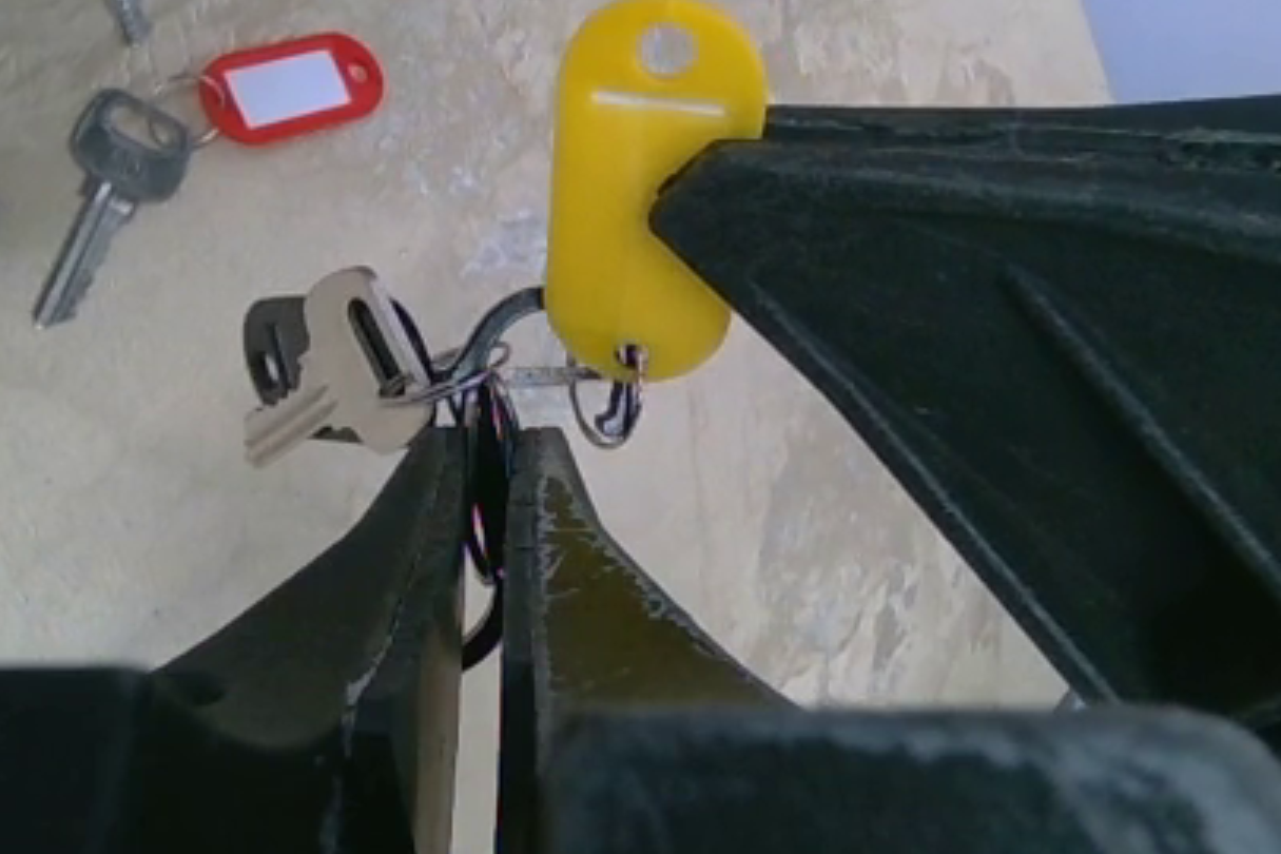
object width the red-tag key located at (276,93): 2.2 centimeters
the red-tag key located at (276,93) depth value: 28.1 centimeters
nearer to lens (the yellow tag located at (662,77) / the silver key located at (362,362)): the yellow tag
